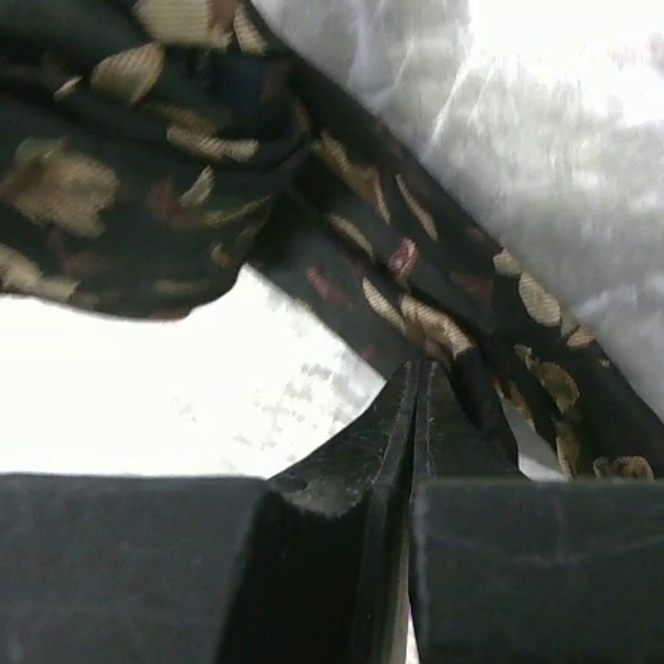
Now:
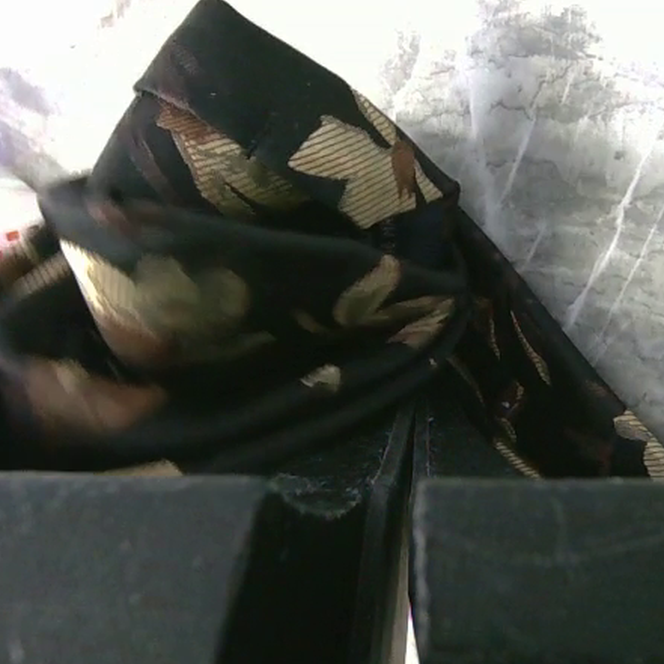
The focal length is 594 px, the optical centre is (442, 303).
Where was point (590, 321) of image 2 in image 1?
[452, 131]
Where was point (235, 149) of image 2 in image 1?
out of view
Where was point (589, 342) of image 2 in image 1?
[451, 152]
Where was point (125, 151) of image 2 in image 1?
out of view
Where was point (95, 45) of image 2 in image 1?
out of view
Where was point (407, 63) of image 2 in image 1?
out of view
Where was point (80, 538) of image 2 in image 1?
on the gripper
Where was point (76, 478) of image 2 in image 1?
on the gripper
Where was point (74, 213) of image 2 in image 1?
out of view
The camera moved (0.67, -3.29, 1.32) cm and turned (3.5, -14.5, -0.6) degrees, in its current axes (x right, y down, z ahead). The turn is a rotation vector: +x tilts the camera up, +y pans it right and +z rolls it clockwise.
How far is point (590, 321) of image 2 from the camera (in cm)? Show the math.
Same point in image 1: (452, 131)
Lens distortion: small
Corrected for the turn = (452, 131) rotated by (-3.5, 14.5, 0.6) degrees = (607, 165)
Shift in y = 165 - 321 = -156 px
Pixels from centre = 165 - 303 = -138 px
Depth = (focal length * move down - pixels from centre * move ahead) / shift = (594 * (-3.29) - (-138) * 1.32) / (-156) = (-1954.26 - (-182.16)) / (-156) = -1772.1 / (-156) = 11.4 cm
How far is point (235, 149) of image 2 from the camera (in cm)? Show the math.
Same point in image 1: out of view, so can't triangulate
Depth by eye: about 10.1 cm
